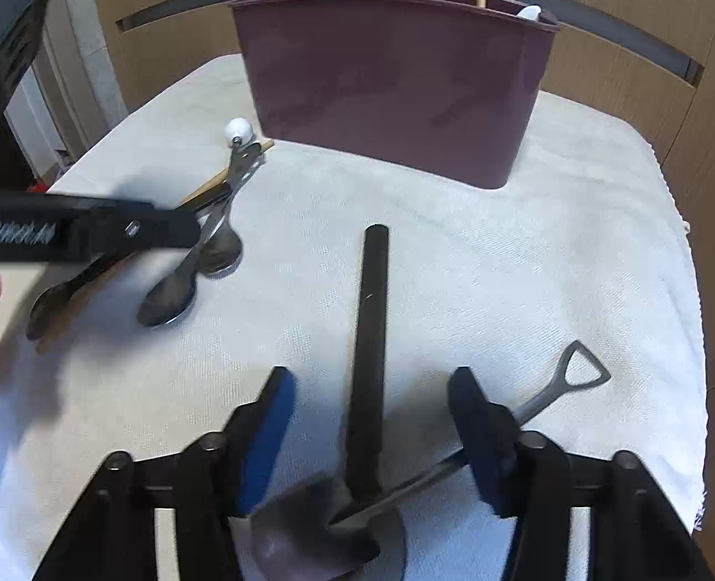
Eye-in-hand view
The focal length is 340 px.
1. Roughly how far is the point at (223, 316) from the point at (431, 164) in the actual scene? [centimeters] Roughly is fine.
About 14 cm
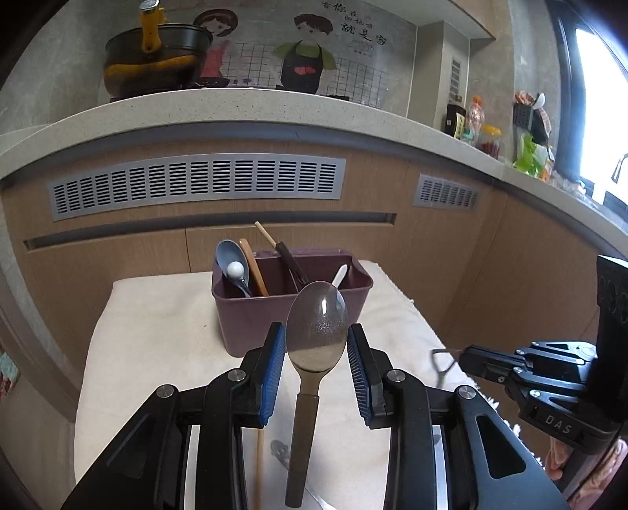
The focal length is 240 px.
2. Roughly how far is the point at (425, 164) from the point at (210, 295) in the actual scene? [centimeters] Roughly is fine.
About 52 cm
